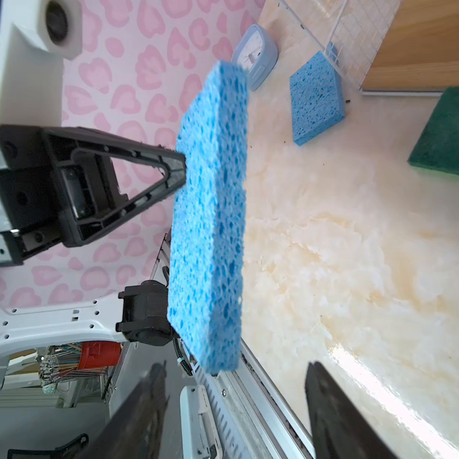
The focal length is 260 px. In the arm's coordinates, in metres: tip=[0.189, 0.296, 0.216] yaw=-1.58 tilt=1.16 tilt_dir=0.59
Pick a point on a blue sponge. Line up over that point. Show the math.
Blue sponge: pixel (206, 249)
Where the gripper would land: (436, 362)
Gap right in the image ≈ -0.010 m
Gap up in the image ≈ 0.047 m
Image right, in the arm's axes = (cos(yaw), sin(yaw)) = (cos(-1.58), sin(-1.58)) = (-0.009, -1.000)
Image up, in the arm's axes = (-sin(yaw), cos(yaw)) = (1.000, -0.009)
Move = gap right × image right + gap up × image up = -0.010 × (-0.009, -1.000) + 0.047 × (1.000, -0.009) = (0.047, 0.010) m
Goal = tip + move = (0.189, 0.296) + (0.047, 0.010) = (0.236, 0.306) m
Length of the move = √(0.047² + 0.010²) = 0.048 m
Already lined up (within 0.02 m)? 0.048 ≥ 0.02, so no
